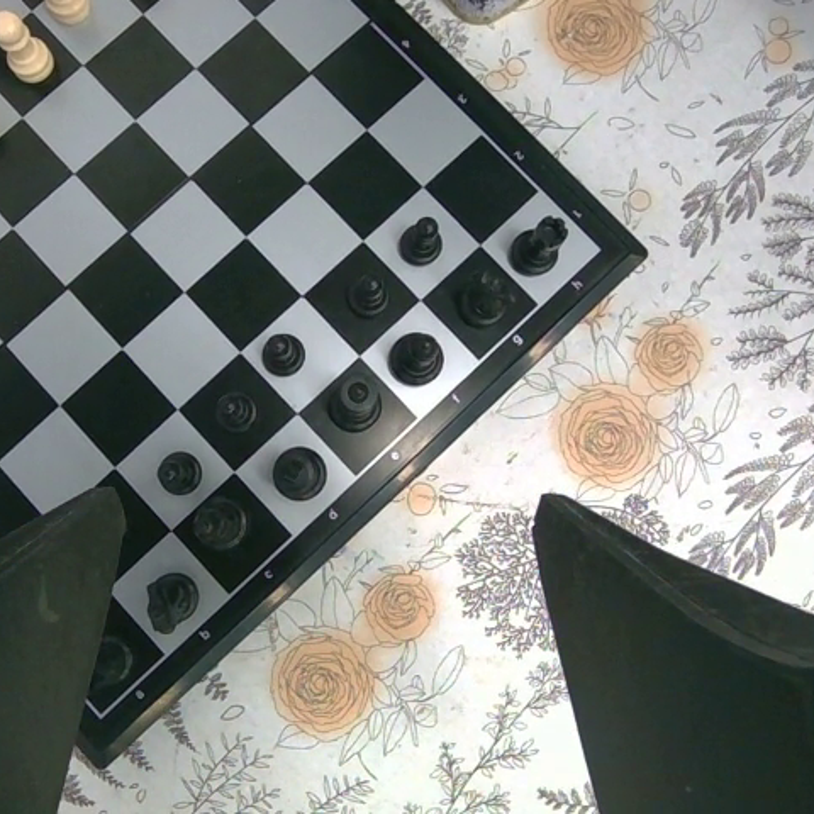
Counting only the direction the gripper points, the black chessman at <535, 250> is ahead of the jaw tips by 13.3 cm.
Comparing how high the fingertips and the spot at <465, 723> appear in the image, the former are higher.
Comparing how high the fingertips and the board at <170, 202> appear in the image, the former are lower.
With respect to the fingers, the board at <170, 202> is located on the left.
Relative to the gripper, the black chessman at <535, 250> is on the right.
